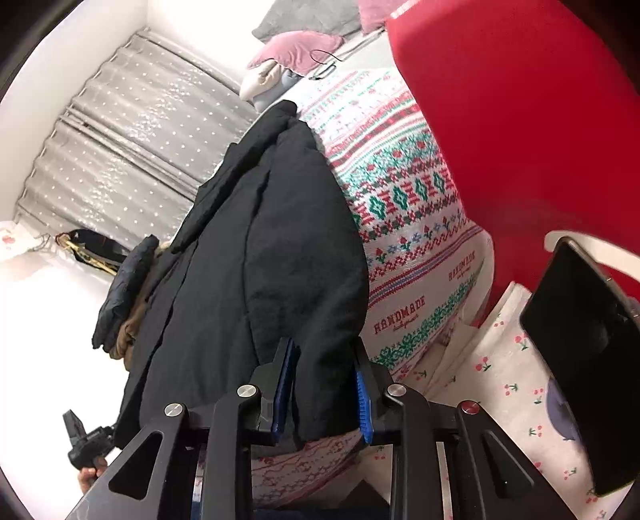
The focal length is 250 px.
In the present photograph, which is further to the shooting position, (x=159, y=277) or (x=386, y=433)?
(x=159, y=277)

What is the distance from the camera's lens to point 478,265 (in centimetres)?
16.3

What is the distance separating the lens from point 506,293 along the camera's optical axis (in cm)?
16.6

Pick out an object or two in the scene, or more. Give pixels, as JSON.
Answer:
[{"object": "black phone", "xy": [580, 340]}, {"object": "red chair", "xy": [520, 100]}]

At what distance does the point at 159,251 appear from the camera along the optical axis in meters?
0.689

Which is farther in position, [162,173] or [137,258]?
[162,173]

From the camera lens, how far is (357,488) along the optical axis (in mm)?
155

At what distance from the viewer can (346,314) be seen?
109 millimetres

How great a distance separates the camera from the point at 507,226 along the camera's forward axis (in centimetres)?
12.3

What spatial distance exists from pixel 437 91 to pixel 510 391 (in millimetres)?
193

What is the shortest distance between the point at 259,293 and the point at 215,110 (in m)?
2.626

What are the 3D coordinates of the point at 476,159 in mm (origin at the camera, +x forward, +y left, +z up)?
(98, -79, 63)

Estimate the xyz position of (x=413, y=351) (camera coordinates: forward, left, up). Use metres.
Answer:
(0.149, -0.058, -0.044)

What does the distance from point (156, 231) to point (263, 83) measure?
1.563 metres

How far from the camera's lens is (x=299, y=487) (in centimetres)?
13.9

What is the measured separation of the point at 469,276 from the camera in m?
0.162

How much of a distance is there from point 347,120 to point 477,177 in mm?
158

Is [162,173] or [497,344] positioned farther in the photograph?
[162,173]
